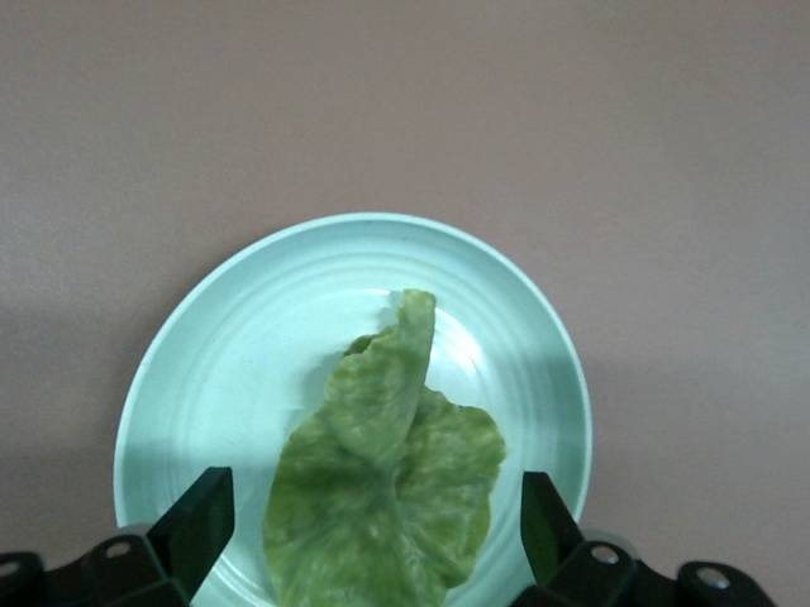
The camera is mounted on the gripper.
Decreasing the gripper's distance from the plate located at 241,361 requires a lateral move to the left.
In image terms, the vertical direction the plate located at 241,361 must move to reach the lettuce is down.
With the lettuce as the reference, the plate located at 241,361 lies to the left in the picture.
